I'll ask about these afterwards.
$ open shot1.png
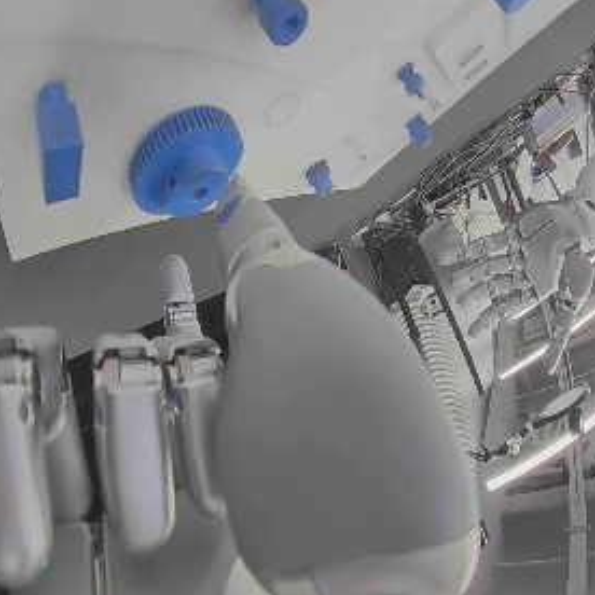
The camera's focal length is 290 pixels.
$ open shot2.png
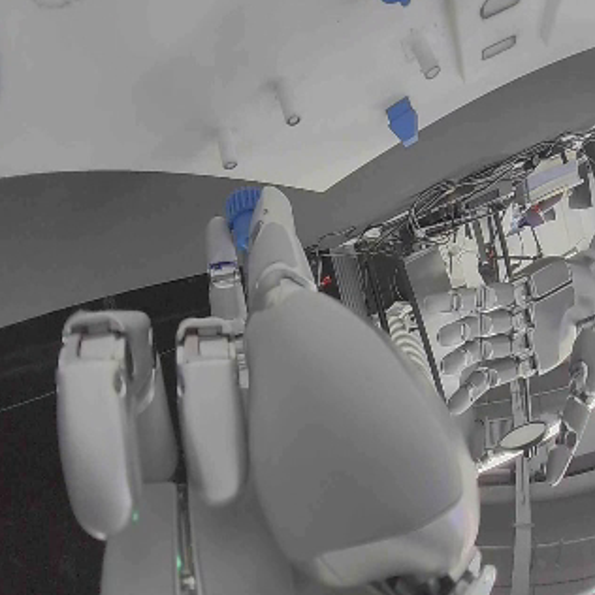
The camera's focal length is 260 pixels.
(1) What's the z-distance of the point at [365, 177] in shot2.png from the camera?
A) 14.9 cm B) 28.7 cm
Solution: B) 28.7 cm
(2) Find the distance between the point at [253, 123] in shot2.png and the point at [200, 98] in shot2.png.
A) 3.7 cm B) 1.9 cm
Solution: A) 3.7 cm
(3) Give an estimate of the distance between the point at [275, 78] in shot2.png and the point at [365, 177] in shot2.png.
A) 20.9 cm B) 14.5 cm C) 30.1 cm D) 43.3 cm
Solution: A) 20.9 cm
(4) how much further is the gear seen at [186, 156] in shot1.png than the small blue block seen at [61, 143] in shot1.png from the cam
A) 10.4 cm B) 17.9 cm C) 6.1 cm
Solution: C) 6.1 cm
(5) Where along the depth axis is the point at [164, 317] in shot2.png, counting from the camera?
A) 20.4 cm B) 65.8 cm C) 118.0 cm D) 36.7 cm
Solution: B) 65.8 cm
